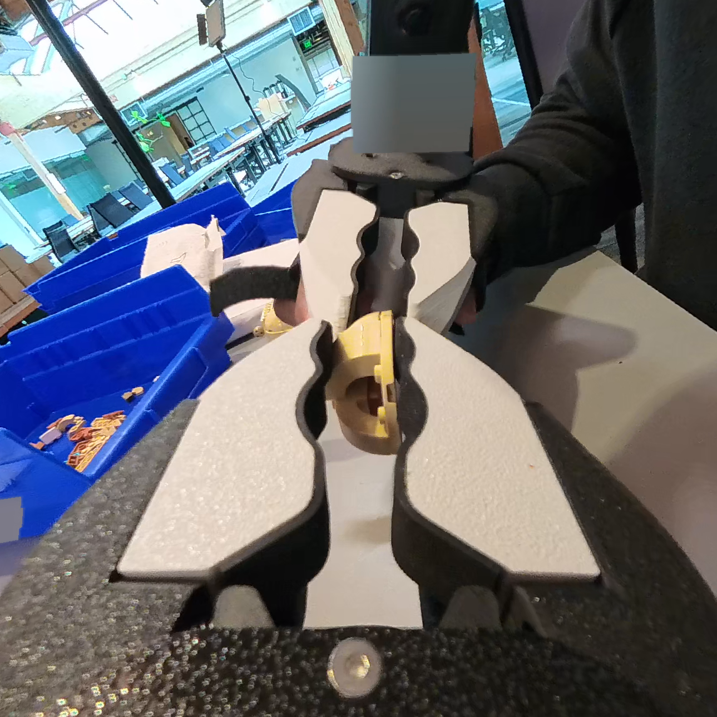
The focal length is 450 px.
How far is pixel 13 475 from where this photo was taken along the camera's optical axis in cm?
27.0

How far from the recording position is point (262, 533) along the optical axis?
0.067 meters

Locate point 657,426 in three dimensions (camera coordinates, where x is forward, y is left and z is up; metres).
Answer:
(0.197, -0.133, -0.031)

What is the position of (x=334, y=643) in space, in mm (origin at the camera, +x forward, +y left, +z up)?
(51, 3, -33)

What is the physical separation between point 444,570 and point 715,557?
14.0 centimetres

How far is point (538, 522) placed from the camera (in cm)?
6.9

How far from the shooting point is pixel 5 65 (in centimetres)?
482.4

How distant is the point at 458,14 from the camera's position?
0.186 metres

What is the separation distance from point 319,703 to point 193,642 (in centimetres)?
1.6

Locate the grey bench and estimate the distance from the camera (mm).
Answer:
(696, 464), 177 mm

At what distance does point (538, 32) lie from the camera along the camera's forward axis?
0.727 m

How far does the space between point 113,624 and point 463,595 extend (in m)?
0.045

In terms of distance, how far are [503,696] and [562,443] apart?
0.048 meters

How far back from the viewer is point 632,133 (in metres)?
0.285

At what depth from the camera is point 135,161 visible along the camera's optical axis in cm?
134.0
